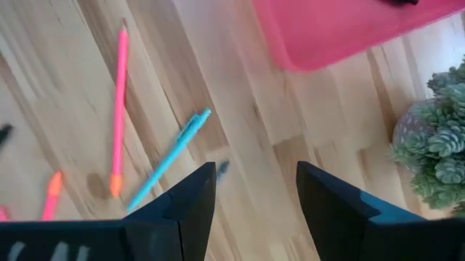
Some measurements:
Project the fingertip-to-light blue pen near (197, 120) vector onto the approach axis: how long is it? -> 14.5 centimetres
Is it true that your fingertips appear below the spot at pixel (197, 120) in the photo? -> yes
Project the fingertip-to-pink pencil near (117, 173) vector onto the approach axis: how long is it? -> 12.4 centimetres
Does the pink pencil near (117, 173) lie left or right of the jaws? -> left
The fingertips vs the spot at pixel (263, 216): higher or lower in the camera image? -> higher
